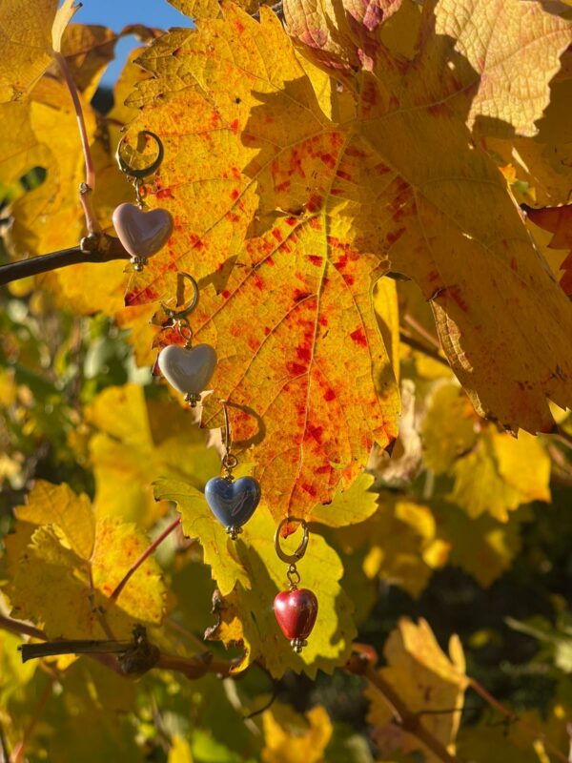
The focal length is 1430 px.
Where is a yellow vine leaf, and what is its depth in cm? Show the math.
Position in the image: (264, 587)
Edges: (165, 480), (337, 665)
Apparent span = √((337 − 165)² + (665 − 480)²) = 253 px
Physical span ≈ 7.8 cm
Distance = focal length × physical span / apparent span = 1430 × 7.8 / 253 = 44.1 cm
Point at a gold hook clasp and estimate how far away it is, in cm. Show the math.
Position in the image: (191, 304)
Edges: (173, 322), (192, 276)
Apparent span = √((192 − 173)² + (322 − 276)²) = 50 px
Physical span ≈ 1.3 cm
Distance = focal length × physical span / apparent span = 1430 × 1.3 / 50 = 37.2 cm
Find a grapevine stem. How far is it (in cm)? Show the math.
Position in the image: (86, 149)
Edges: (61, 53), (95, 233)
Apparent span = √((95 − 61)² + (233 − 53)²) = 183 px
Physical span ≈ 4.9 cm
Distance = focal length × physical span / apparent span = 1430 × 4.9 / 183 = 38.3 cm
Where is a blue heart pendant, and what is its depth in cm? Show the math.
Position in the image: (233, 501)
Edges: (229, 479), (235, 538)
Apparent span = √((235 − 229)² + (538 − 479)²) = 59 px
Physical span ≈ 1.6 cm
Distance = focal length × physical span / apparent span = 1430 × 1.6 / 59 = 38.8 cm
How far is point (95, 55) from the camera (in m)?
0.536
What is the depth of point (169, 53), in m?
0.355
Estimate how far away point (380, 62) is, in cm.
34.8
